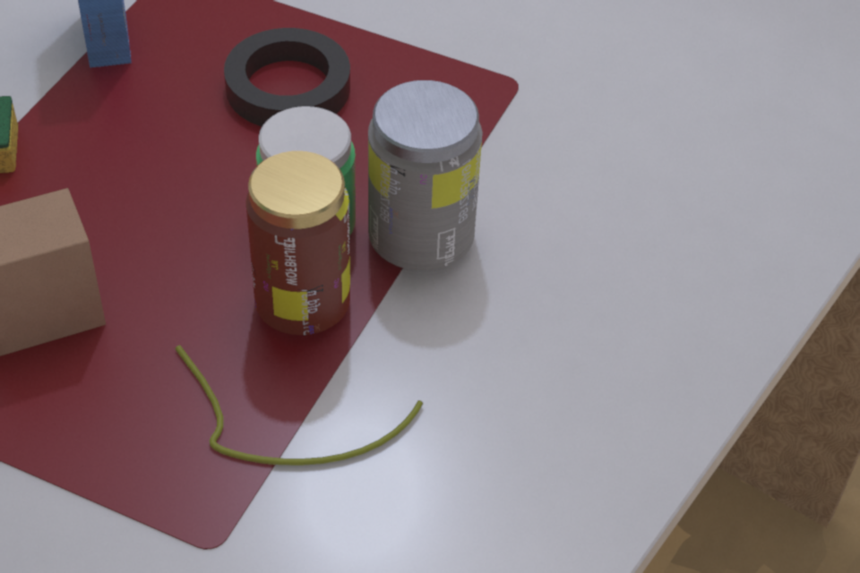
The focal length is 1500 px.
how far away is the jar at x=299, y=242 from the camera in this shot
109.6 cm
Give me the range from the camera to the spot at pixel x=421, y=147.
113.1 cm
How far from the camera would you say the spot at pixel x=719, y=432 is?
113.5 cm
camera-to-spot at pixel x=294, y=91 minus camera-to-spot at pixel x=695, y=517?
-81.3 cm
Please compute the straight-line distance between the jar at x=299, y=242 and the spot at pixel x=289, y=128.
13.6 cm
